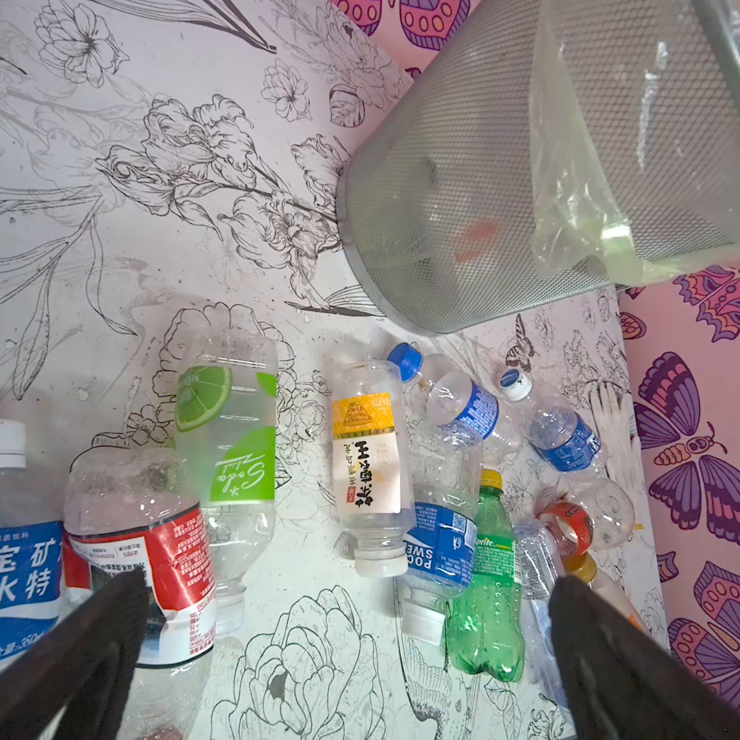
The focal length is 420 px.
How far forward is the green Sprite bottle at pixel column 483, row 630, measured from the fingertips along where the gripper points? 5.8in
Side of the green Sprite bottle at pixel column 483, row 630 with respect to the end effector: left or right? right
